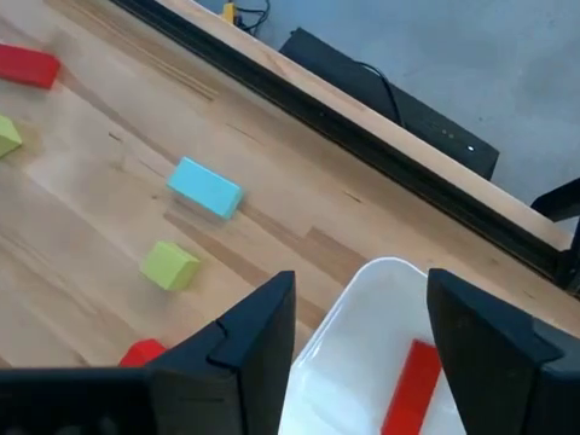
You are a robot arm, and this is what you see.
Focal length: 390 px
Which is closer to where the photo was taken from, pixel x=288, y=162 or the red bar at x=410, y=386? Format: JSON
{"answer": "red bar at x=410, y=386"}
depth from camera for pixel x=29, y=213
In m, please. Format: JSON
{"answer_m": 0.394}
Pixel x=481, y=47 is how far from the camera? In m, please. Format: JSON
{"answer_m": 1.231}
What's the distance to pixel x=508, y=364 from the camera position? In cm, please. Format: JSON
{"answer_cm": 6.2}
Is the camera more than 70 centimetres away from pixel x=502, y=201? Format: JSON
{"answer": false}
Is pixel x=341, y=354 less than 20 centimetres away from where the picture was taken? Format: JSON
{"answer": false}
